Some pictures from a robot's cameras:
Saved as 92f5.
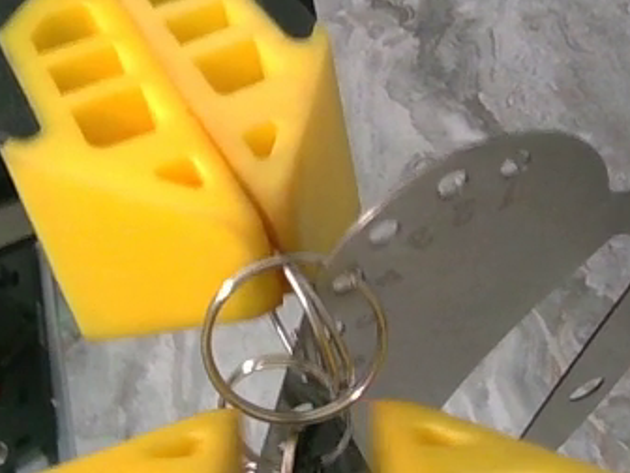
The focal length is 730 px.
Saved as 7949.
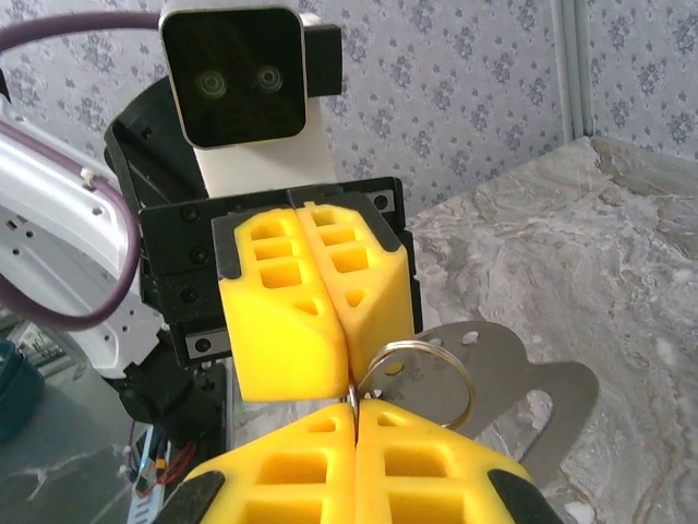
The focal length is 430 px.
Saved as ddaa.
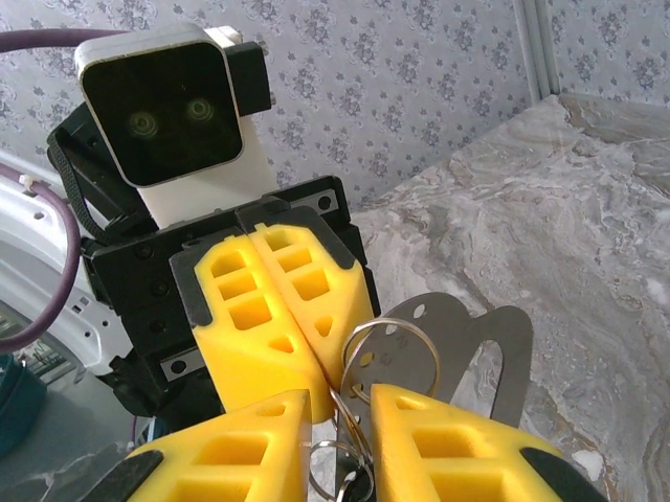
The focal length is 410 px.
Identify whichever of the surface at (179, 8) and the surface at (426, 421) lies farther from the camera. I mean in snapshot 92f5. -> the surface at (179, 8)
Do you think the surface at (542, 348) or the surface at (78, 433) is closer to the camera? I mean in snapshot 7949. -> the surface at (542, 348)
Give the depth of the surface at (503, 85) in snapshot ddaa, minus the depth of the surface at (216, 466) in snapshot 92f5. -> 0.70 m
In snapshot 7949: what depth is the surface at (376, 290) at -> 0.10 m
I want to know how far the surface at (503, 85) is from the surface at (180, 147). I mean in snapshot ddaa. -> 0.79 m
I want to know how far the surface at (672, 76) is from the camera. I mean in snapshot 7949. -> 0.60 m
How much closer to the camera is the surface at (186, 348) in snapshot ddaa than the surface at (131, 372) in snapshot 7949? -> 0.26 m
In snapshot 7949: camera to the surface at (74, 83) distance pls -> 0.60 m
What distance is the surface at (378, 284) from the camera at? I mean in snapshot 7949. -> 0.10 m
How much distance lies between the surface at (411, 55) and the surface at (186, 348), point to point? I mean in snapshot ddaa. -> 0.69 m
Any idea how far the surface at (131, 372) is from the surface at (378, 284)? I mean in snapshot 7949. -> 0.41 m
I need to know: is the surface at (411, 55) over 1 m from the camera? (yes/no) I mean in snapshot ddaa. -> no
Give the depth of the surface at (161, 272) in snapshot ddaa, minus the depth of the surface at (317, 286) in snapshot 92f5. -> 0.05 m
